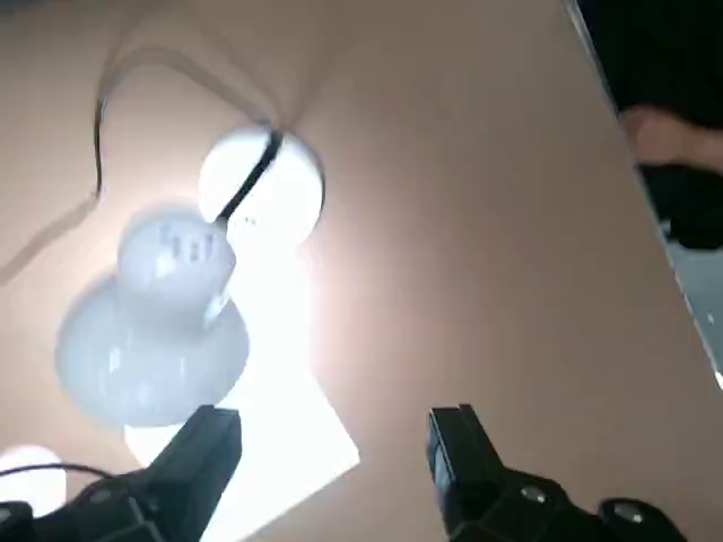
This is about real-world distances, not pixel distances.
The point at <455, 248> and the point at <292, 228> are 21.0 cm apart.
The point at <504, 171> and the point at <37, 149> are 54.4 cm apart.
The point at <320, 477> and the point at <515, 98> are 54.9 cm apart.
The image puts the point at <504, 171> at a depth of 57.3 cm.
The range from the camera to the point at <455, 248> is 56.7 cm.
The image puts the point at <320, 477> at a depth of 54.8 cm.
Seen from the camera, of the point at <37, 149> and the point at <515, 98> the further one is the point at <515, 98>.
